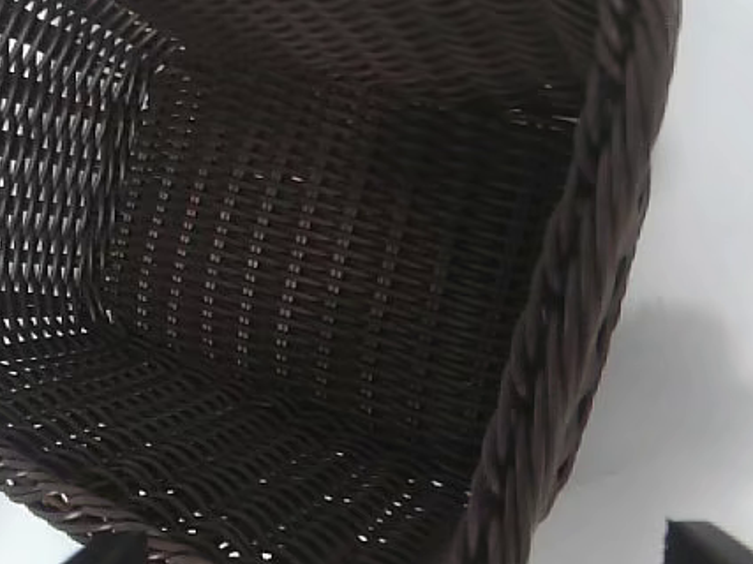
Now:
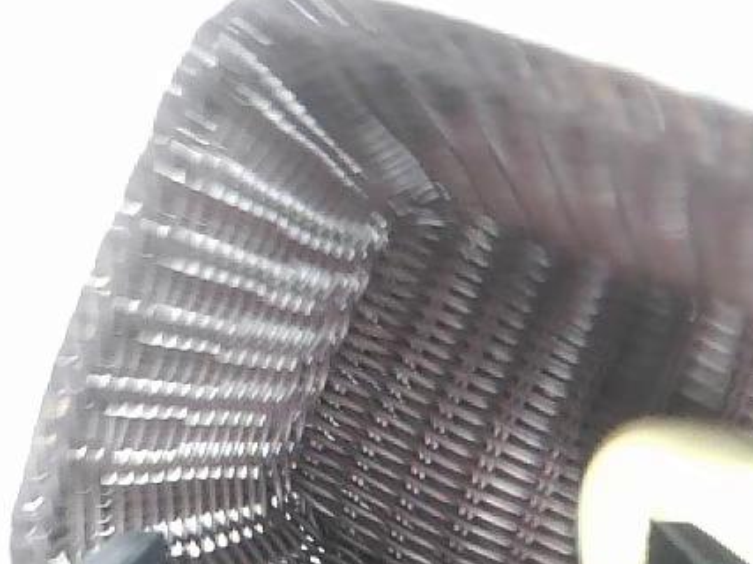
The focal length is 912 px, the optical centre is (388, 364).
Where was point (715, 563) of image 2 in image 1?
on the gripper
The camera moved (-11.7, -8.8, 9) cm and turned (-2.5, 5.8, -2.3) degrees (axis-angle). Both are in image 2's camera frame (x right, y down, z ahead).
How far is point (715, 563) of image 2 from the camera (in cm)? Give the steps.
Same point in image 1: it moves with the camera, so can't triangulate
Depth ≈ 10.5 cm
